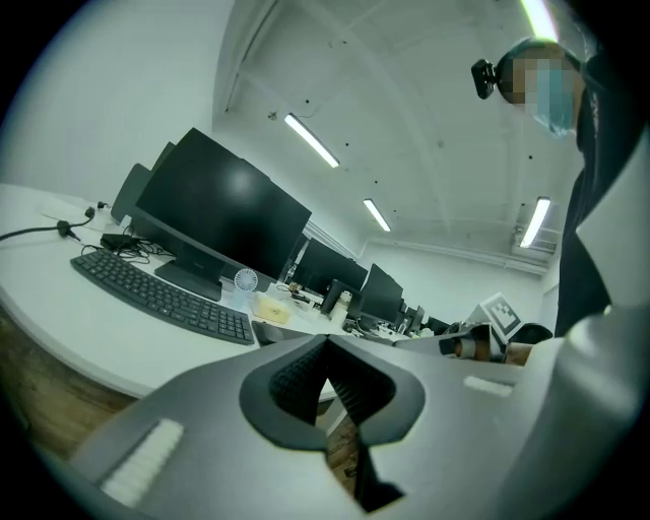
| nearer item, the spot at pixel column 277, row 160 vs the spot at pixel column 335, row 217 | spot at pixel column 277, row 160 |
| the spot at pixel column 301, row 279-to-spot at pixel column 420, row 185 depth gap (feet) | 4.7 |
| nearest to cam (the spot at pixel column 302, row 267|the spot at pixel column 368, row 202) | spot at pixel column 302, row 267 |
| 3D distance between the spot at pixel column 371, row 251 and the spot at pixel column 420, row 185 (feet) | 8.5 |
